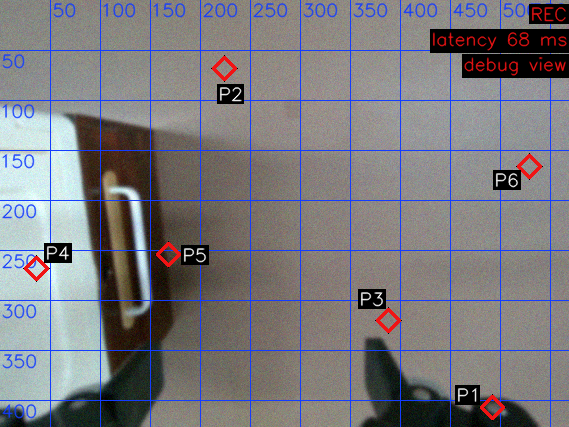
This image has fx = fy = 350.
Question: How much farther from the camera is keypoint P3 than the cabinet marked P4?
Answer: 323 mm

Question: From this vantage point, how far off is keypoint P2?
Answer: 547 mm

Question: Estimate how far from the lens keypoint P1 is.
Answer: 96 mm

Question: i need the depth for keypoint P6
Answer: 572 mm

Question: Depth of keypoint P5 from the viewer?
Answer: 609 mm

